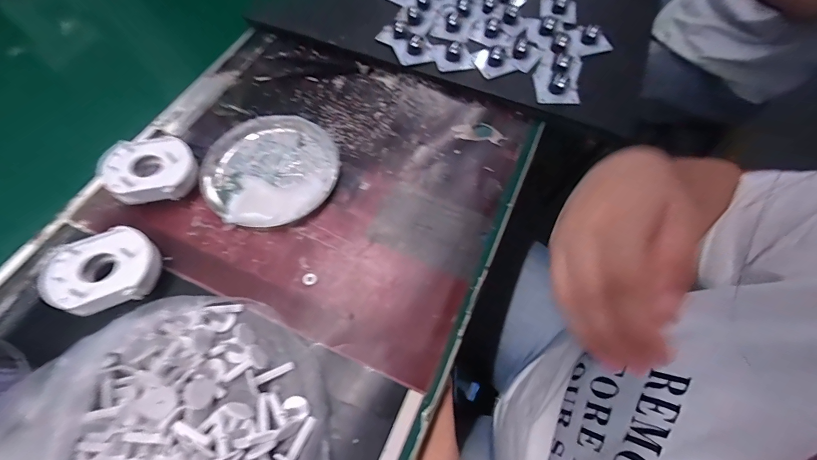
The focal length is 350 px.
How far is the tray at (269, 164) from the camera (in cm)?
34.6
